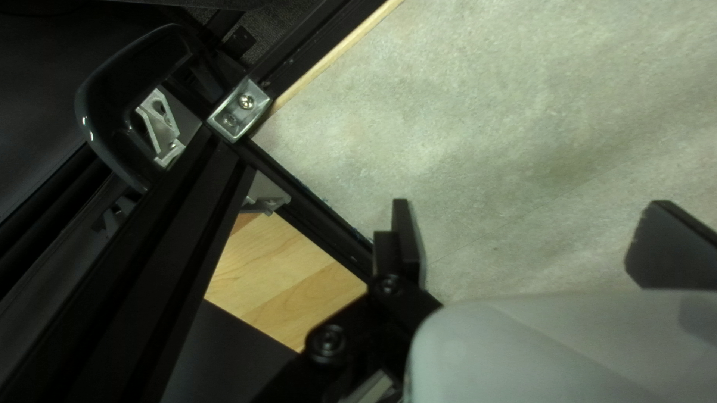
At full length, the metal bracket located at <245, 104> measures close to 34 millimetres.
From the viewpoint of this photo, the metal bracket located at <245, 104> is 230 millimetres away.
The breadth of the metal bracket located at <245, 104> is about 20 millimetres.
